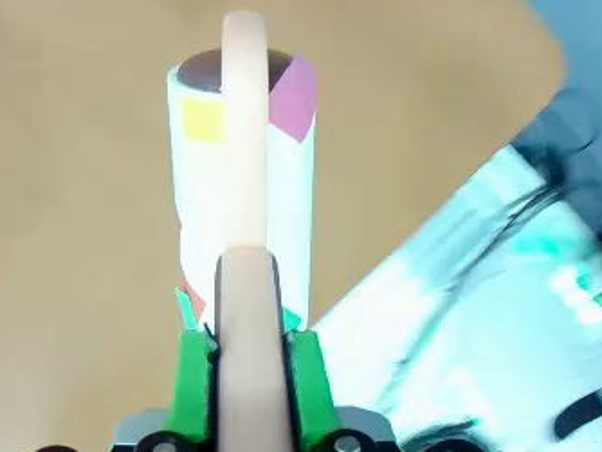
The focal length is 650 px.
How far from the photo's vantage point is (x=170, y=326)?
0.490 metres

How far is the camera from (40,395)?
1.690ft

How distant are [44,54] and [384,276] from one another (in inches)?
12.88

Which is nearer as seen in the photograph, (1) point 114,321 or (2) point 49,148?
(2) point 49,148

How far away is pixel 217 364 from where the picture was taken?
131mm

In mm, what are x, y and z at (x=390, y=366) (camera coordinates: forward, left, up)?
(616, -86, -135)

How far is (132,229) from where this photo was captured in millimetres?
447

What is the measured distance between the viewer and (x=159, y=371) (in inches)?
20.22

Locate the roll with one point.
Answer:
(195, 175)

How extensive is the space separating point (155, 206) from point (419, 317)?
0.901 ft

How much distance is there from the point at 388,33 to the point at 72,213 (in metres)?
0.245

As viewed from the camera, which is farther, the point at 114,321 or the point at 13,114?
the point at 114,321

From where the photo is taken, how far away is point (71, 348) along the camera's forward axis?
19.40 inches

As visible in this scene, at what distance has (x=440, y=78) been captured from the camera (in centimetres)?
42.1

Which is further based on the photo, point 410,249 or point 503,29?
point 410,249

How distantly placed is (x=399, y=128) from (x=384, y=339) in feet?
0.771

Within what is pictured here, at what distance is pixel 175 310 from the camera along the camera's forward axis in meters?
0.485

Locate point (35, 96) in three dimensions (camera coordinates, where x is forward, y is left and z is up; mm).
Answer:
(391, 170, 83)
